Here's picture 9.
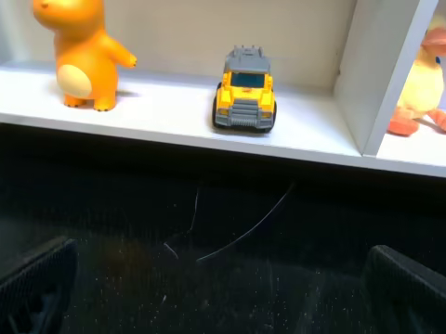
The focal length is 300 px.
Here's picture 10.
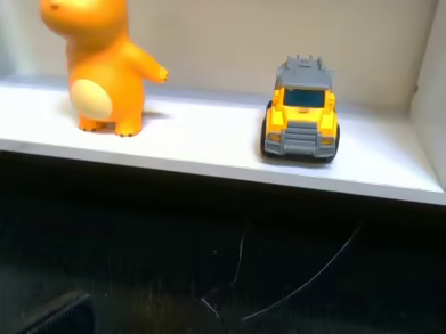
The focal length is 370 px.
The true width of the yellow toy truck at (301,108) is 0.053 m.
